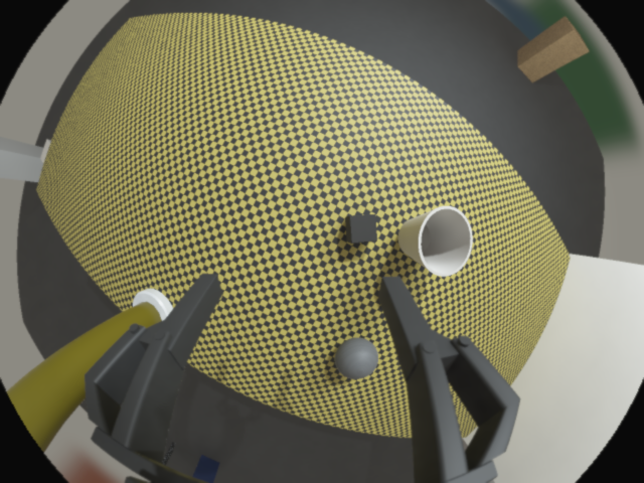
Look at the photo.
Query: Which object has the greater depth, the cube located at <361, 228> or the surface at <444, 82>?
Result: surface at <444, 82>
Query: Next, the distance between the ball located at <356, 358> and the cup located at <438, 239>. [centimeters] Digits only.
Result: 19.7
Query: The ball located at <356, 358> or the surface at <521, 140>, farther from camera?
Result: surface at <521, 140>
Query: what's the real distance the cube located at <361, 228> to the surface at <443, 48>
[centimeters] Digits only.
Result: 212.6
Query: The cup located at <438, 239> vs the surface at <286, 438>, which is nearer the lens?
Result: cup located at <438, 239>
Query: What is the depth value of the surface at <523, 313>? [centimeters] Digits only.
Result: 33.2
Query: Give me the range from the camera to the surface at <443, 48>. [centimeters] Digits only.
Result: 113.9
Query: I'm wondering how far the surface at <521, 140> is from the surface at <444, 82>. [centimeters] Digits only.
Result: 94.9
